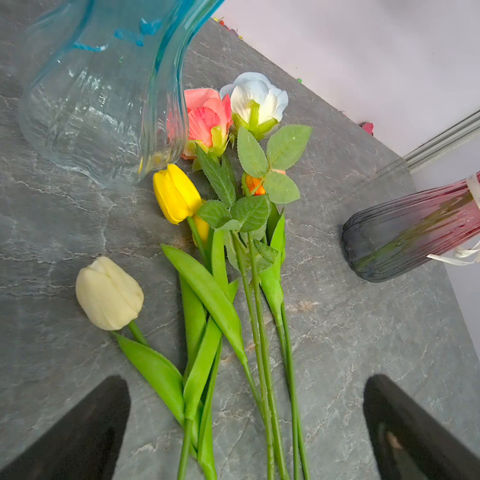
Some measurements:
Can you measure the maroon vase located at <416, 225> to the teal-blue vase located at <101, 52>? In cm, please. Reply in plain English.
The Euclidean distance from the maroon vase located at <416, 225> to the teal-blue vase located at <101, 52> measures 36.6 centimetres.
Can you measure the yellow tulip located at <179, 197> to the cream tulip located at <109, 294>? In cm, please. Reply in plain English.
The Euclidean distance from the yellow tulip located at <179, 197> to the cream tulip located at <109, 294> measures 8.6 centimetres.
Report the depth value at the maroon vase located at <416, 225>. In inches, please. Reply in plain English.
The camera sees the maroon vase located at <416, 225> at a depth of 13.5 inches.
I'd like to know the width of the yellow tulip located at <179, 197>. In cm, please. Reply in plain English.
Side to side, the width of the yellow tulip located at <179, 197> is about 3.2 centimetres.
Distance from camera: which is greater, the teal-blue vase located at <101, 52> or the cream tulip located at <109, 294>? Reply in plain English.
When the teal-blue vase located at <101, 52> and the cream tulip located at <109, 294> are compared by camera distance, the farther is the cream tulip.
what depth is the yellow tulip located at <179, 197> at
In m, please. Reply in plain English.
The camera sees the yellow tulip located at <179, 197> at a depth of 0.216 metres.
